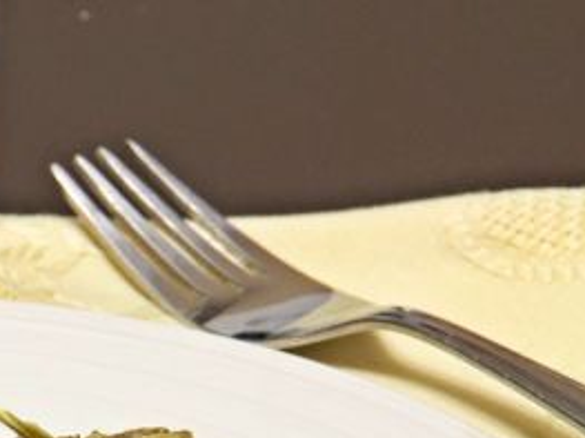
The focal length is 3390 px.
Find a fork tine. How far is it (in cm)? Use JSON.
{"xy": [207, 214], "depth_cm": 68.3}
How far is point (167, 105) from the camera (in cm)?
82.8
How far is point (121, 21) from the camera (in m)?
0.869
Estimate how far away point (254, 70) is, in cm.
84.0
